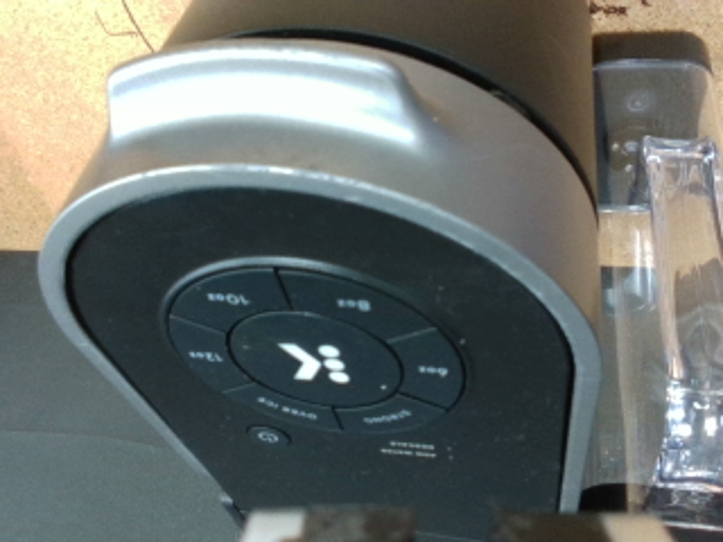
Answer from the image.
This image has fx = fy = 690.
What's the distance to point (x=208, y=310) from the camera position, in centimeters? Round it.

14cm

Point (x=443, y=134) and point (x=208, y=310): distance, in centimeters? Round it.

6cm

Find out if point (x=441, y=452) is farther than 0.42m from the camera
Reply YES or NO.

NO

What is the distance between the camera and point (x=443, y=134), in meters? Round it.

0.11m

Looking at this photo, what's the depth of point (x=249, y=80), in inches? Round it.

4in

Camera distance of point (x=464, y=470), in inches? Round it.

7in

